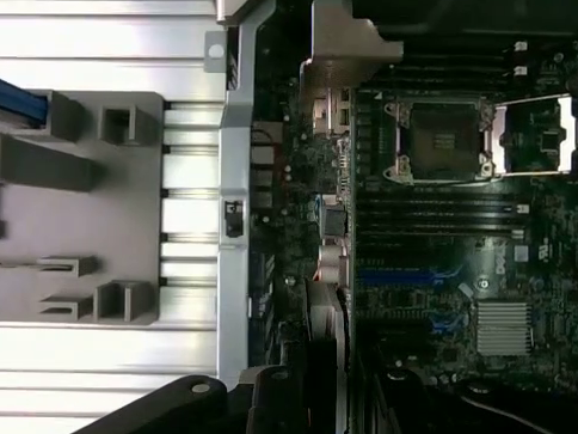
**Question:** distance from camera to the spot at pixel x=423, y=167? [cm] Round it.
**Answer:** 39 centimetres

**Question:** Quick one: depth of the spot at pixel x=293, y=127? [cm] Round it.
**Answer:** 40 centimetres

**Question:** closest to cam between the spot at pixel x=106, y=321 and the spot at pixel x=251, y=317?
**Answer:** The spot at pixel x=251, y=317

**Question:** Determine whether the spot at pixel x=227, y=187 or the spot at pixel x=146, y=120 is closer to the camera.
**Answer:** The spot at pixel x=227, y=187

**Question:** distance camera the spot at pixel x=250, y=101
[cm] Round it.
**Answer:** 27 centimetres

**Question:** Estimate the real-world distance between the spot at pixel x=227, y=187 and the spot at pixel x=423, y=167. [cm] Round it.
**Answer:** 20 centimetres

